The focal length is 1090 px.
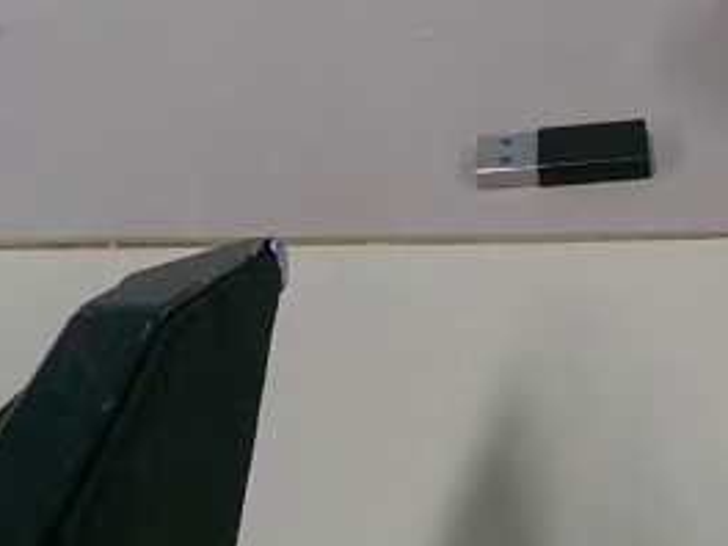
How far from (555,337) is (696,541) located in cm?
4.4

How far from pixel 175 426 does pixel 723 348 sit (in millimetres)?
108

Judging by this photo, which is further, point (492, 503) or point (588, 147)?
point (588, 147)

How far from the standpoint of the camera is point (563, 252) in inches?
7.47

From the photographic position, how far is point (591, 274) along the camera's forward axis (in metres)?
0.184

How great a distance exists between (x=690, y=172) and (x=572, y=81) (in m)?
0.040

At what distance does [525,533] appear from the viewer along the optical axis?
0.486ft

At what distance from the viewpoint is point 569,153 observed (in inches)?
7.95

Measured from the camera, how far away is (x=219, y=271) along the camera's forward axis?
92 mm

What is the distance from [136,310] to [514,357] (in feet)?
0.332

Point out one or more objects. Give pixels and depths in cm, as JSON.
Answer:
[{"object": "small USB dongle", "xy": [566, 150], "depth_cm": 20.2}]

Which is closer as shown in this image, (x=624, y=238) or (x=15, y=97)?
(x=624, y=238)

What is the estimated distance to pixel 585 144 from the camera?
0.663ft

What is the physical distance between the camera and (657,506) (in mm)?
146

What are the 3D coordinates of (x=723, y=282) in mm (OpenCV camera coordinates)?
(59, 2, 175)

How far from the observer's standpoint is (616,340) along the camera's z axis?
0.170m

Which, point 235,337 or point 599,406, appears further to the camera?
point 599,406

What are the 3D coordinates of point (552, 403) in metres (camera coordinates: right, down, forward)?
(0.028, 0.020, 0.163)
